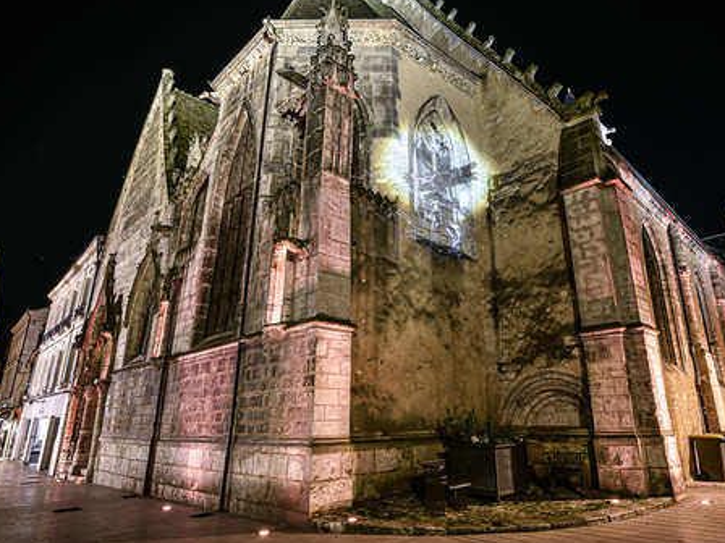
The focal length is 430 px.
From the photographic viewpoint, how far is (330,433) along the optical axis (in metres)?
7.06

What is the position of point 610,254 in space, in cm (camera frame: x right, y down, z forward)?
(520, -36, 859)

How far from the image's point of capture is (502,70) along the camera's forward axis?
12949 millimetres

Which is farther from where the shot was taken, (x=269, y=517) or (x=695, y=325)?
(x=695, y=325)

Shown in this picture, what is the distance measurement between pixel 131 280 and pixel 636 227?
54.5 ft

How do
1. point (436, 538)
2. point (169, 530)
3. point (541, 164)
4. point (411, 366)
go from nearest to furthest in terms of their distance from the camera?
point (436, 538)
point (169, 530)
point (411, 366)
point (541, 164)

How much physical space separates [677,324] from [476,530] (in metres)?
9.05

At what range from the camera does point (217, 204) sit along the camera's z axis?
41.9 ft

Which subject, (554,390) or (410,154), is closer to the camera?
(554,390)

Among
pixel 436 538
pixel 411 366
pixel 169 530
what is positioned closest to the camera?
pixel 436 538

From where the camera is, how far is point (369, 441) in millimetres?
7675

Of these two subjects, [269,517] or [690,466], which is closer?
[269,517]

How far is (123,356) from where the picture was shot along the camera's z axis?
1509cm

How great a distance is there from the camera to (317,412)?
701 centimetres

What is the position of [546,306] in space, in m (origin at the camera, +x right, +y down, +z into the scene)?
(4.24, 0.79, 9.63)

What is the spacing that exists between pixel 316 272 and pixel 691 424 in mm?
10168

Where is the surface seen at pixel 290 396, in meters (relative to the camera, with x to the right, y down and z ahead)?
(-1.17, 2.09, 7.52)

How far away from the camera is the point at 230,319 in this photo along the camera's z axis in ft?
36.8

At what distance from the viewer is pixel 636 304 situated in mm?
7992

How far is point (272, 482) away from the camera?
7.54m

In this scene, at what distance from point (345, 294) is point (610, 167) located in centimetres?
654

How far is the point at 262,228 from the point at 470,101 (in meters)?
7.89

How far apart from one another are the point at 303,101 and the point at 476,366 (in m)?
7.27
